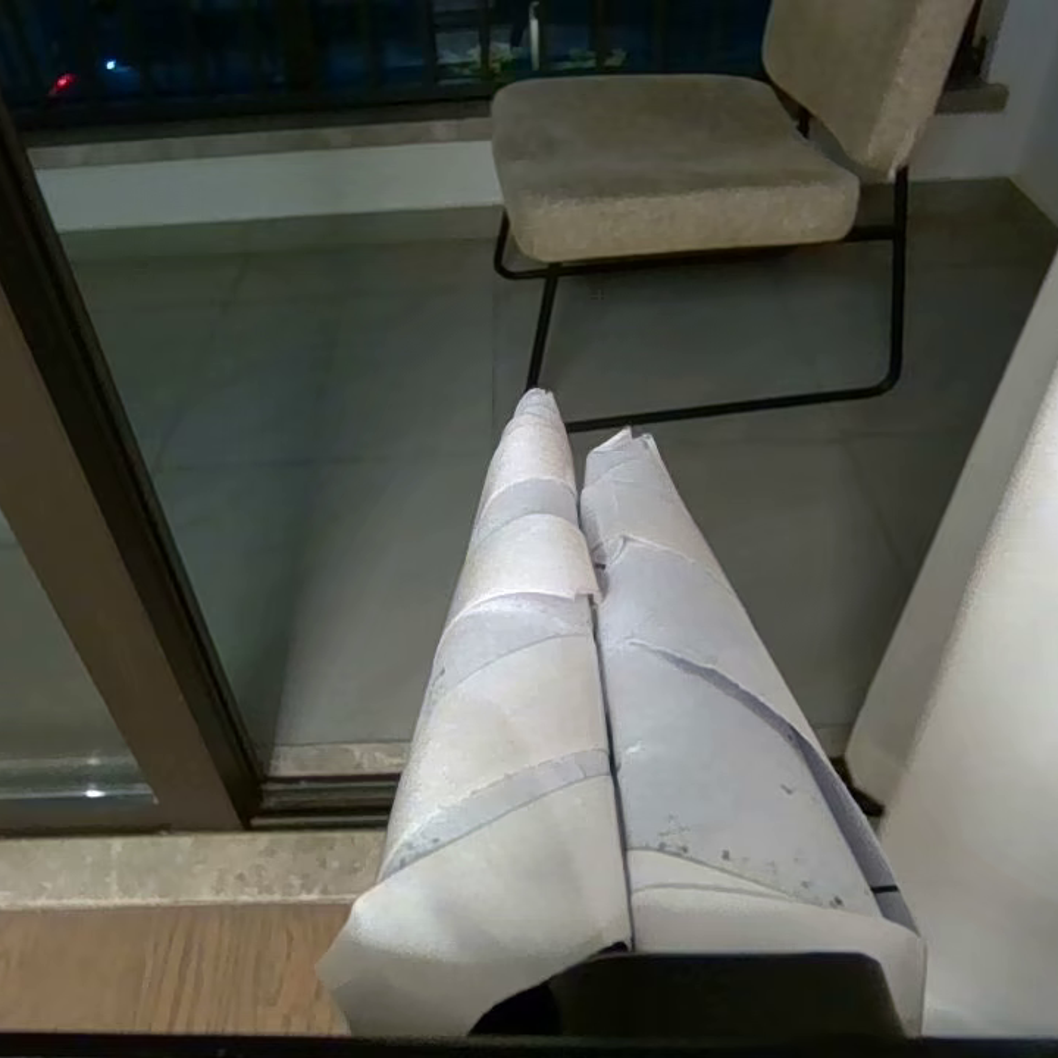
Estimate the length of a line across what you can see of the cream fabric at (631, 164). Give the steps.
Real size ≈ 52.0 cm
Edge pixels: (498, 175), (817, 150)
Apparent size = √((817 − 498)² + (175 − 150)²) = 320 px
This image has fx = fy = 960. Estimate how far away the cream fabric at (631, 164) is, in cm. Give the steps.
Distance from the camera = focal length × real size ÷ apparent size = 960 × 52.0 ÷ 320 = 156.0 cm
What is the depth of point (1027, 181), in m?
2.14
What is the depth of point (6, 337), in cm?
66.7
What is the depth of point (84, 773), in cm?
110.0
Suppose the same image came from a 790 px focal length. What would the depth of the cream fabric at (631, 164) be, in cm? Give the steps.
Distance from the camera = focal length × real size ÷ apparent size = 790 × 52.0 ÷ 320 = 128.4 cm
